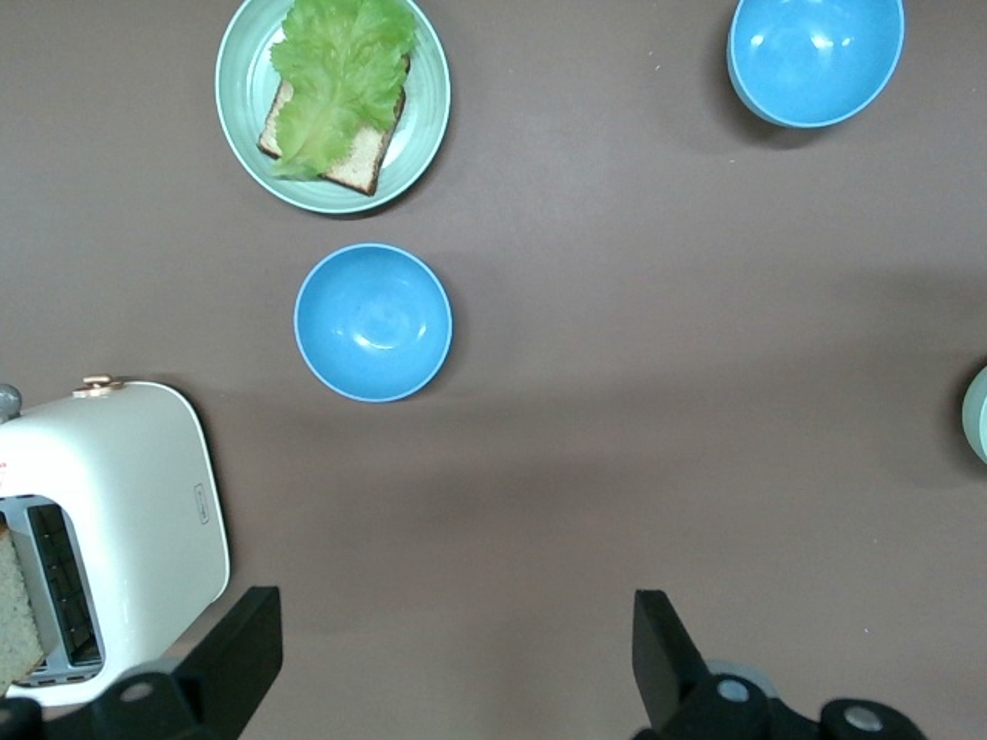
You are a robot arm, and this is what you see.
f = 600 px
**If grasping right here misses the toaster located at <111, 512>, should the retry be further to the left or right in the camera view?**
left

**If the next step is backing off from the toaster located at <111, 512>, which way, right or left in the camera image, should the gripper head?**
right

